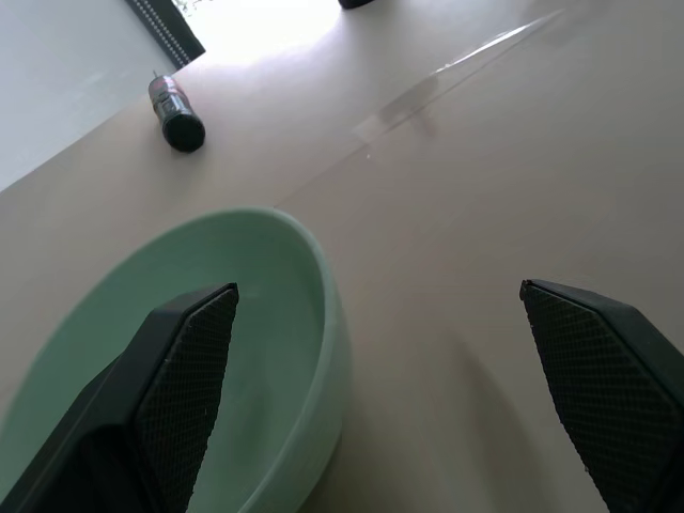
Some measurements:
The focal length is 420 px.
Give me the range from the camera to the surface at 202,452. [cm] Looks like 7.7cm.
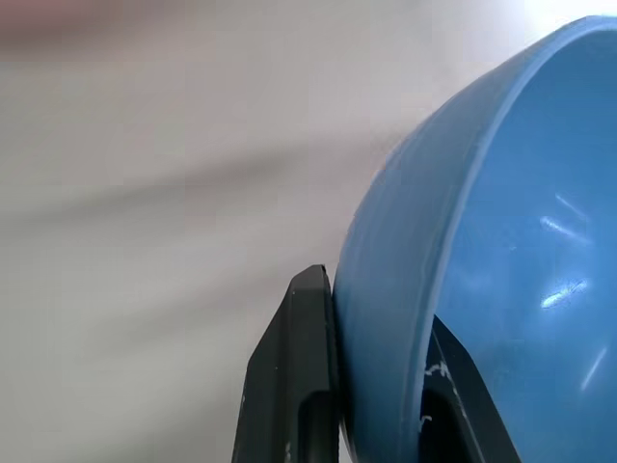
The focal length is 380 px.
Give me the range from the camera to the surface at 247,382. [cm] Looks like 6.3cm.
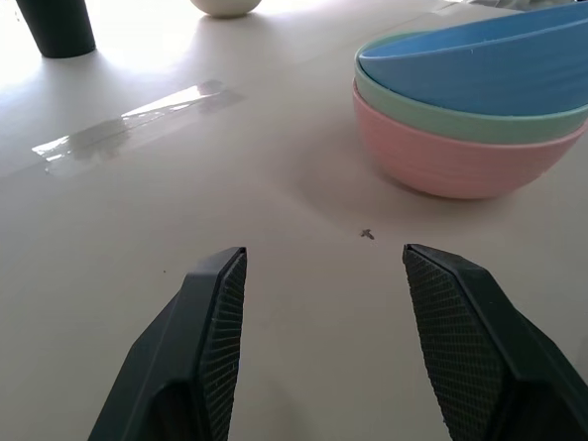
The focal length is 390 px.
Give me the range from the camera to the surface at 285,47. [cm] Looks like 45.7cm.
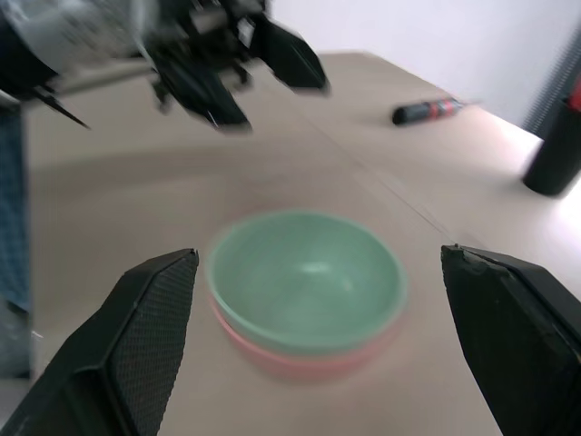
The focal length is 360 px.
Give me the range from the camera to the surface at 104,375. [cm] Looks like 5.6cm.
